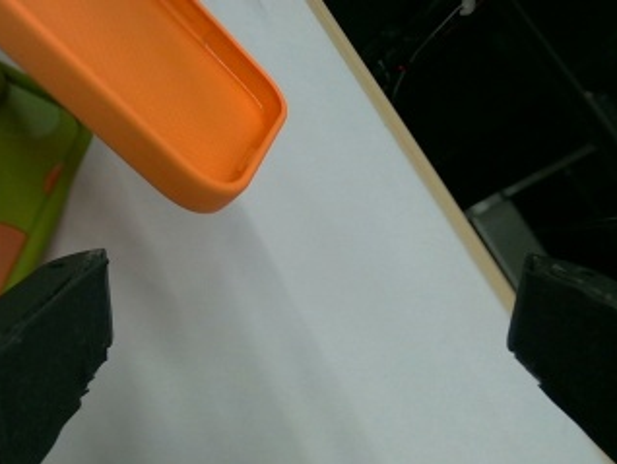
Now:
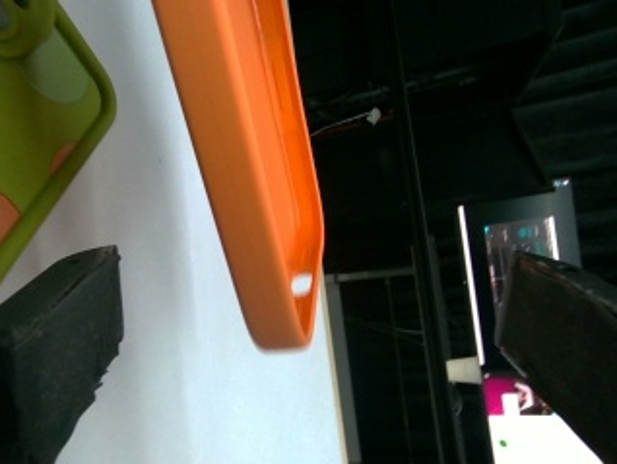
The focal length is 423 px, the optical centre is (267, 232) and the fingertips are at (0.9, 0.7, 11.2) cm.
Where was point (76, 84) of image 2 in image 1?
[50, 117]
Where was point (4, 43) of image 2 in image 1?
out of view
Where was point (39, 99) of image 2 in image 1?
[18, 142]
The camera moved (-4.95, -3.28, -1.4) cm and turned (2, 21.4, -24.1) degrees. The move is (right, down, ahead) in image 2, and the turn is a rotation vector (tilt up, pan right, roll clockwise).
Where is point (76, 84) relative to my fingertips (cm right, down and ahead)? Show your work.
In image 1: (50, 117)
Lens distortion: small
Without the rotation = (50, 117) rotated by (-2, -21.4, 24.1) degrees = (-105, -38)
Shift in x = -105 - 76 = -181 px
Pixels from centre = -105 - 267 = -372 px
Depth = (focal length * move right - pixels from centre * move ahead) / shift = (423 * (-4.95) - (-372) * (-1.4)) / (-181) = (-2093.85 - 520.8) / (-181) = -2614.65 / (-181) = 14.4 cm
Right of the camera = (x - centre x) * depth / focal length = (76 - 267) * 14.4 / 423 = -6.5 cm
Down from the camera = (y - centre y) * depth / focal length = (84 - 232) * 14.4 / 423 = -5.0 cm
From the fingertips = (right, down, depth) - fingertips = (-6.5, -5.0, 14.4) - (0.9, 0.7, 11.2) = (-7.4, -5.7, 3.2) cm
If I closed now, would that point be between the fingertips? no
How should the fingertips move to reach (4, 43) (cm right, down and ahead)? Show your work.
In image 1: out of view, so can't triangulate
Depth by eye ≈ 11.7 cm
Right of the camera = (x - centre x) * depth / focal length = (4 - 267) * 11.7 / 423 = -7.3 cm
Down from the camera = (y - centre y) * depth / focal length = (43 - 232) * 11.7 / 423 = -5.2 cm
From the fingertips = (right, down, depth) - fingertips = (-7.3, -5.2, 11.7) - (0.9, 0.7, 11.2) = (-8.2, -5.9, 0.5) cm
If I closed now, would that point be between the fingertips? no
